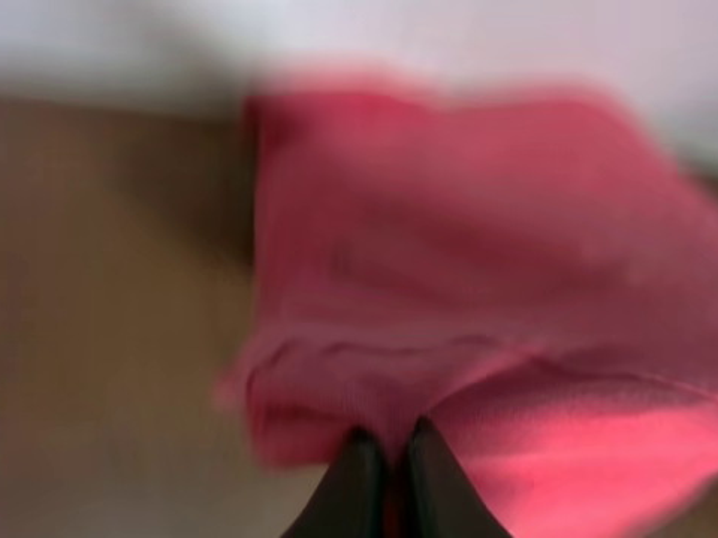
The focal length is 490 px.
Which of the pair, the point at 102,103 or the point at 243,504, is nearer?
the point at 243,504

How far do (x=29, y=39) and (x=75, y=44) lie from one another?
0.113ft

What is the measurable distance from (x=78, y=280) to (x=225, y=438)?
0.18m

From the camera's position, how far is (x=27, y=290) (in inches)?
16.23

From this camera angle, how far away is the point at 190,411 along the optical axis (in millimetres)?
426

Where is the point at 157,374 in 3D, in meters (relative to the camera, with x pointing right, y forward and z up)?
(-0.170, 0.426, -0.090)

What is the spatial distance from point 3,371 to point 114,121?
9.12 inches

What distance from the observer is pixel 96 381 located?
411mm

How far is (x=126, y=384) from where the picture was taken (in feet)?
1.37

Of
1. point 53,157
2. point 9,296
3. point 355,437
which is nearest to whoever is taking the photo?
point 355,437

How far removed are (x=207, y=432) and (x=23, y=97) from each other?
1.097 feet

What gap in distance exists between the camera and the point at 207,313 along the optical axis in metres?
0.45

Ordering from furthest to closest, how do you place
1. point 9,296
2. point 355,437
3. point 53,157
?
point 53,157 > point 9,296 > point 355,437

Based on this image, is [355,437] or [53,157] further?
[53,157]

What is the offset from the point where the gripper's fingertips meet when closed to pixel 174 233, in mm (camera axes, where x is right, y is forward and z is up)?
(-174, 361, 66)

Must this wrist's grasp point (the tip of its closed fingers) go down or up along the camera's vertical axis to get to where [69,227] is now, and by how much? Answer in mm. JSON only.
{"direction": "up", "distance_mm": 69}

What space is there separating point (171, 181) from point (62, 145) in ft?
0.31

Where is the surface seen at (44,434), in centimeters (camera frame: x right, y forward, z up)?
(-24.4, 39.3, -12.9)

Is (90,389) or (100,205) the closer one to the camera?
(90,389)

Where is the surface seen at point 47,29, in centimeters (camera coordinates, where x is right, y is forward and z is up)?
(-26.0, 42.3, 20.1)

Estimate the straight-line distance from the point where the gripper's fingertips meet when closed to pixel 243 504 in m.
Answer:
0.38

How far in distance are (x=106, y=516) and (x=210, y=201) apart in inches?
10.90

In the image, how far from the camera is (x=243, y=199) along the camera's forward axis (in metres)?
0.48

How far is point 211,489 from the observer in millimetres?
418

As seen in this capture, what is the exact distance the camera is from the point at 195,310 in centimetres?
44.6

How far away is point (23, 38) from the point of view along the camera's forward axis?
0.43 meters
